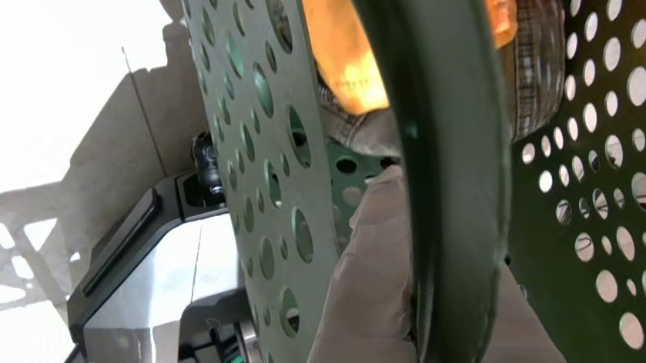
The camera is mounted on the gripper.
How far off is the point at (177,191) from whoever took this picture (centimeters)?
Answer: ~43.6 centimeters
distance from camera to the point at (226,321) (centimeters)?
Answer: ~49.5 centimeters
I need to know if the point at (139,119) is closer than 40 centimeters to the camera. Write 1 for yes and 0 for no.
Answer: 0
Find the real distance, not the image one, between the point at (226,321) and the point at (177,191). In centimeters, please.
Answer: ~14.6 centimeters
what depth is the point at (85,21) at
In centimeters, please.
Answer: ~58.5 centimeters
